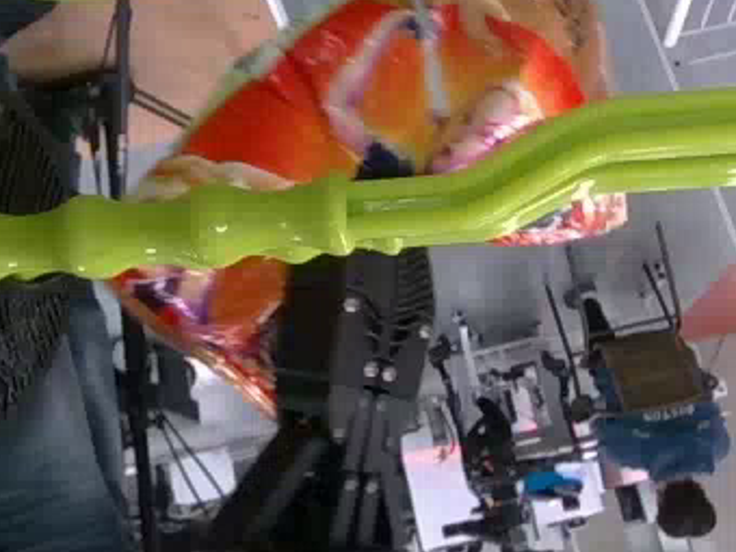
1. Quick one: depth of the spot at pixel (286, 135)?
~0.274 m.
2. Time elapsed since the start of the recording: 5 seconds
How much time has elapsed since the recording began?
The elapsed time is 5 seconds.
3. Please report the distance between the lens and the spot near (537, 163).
~0.150 m.
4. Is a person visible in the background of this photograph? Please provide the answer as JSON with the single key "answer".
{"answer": "yes"}
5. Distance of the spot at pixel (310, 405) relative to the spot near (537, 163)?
~0.138 m.
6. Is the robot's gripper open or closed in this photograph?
It is not possible to tell with certainty, because the green object hides the ends of the gripper's fingers.
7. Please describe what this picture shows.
A bright green, ridged bar crosses the view in front of a black gripper and a shiny red and orange printed item, with a cluttered workspace and a person in a blue top appearing in the background.
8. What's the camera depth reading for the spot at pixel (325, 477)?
~0.271 m.
